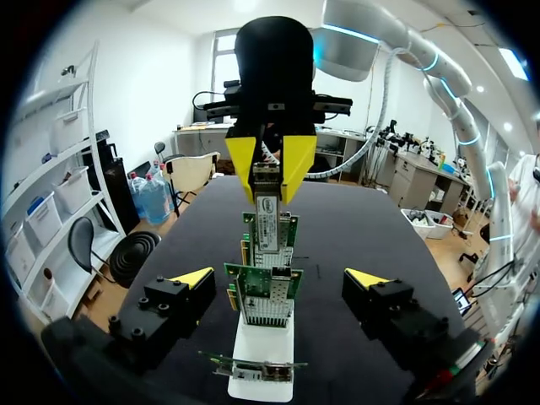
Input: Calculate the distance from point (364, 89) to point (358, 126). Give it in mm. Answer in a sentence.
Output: Going straight from point (364, 89) to point (358, 126) covers 706 millimetres.
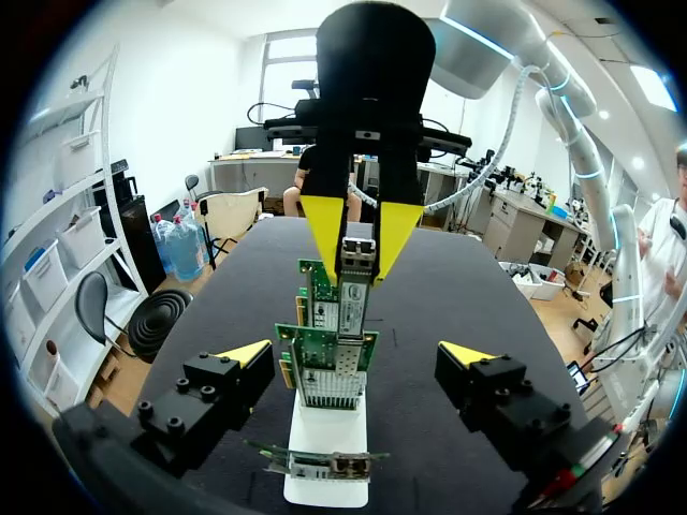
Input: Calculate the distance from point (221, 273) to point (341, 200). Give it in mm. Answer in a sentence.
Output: Going straight from point (221, 273) to point (341, 200) covers 375 millimetres.
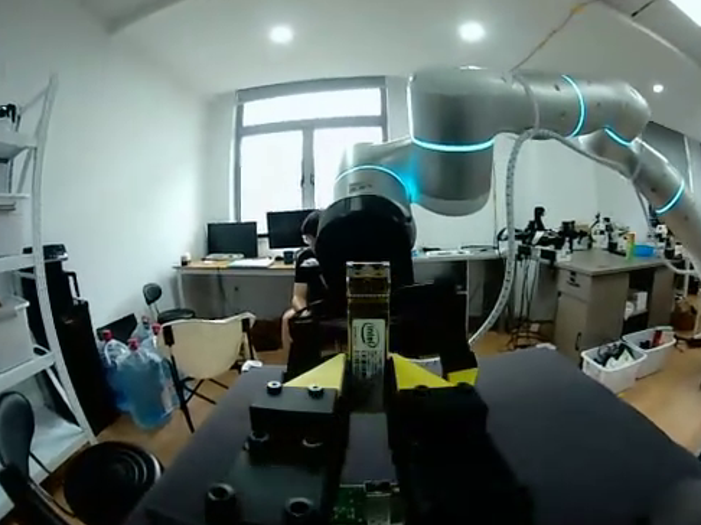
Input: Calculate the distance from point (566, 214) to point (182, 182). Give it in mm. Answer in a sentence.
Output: Going straight from point (566, 214) to point (182, 182) covers 3920 millimetres.
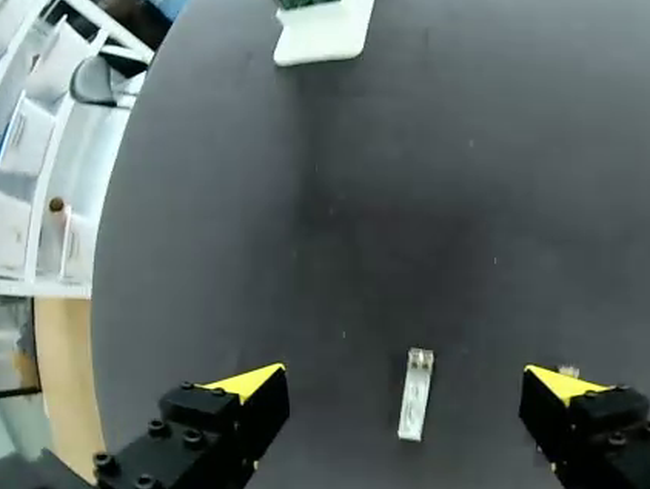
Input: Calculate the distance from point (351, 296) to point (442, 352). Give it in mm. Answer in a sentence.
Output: Going straight from point (351, 296) to point (442, 352) covers 65 millimetres.
